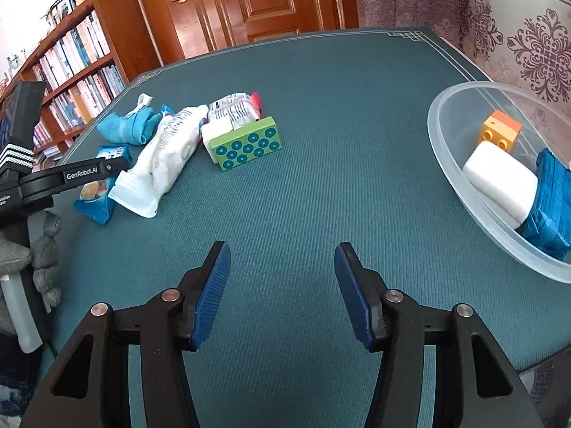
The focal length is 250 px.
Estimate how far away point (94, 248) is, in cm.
19.5
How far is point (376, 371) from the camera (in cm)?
9.6
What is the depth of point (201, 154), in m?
0.25
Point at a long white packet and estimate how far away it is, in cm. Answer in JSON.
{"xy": [138, 189], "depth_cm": 19.6}
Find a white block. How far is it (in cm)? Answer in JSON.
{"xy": [220, 126], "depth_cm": 22.8}
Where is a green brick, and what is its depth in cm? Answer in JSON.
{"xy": [251, 141], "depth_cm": 21.7}
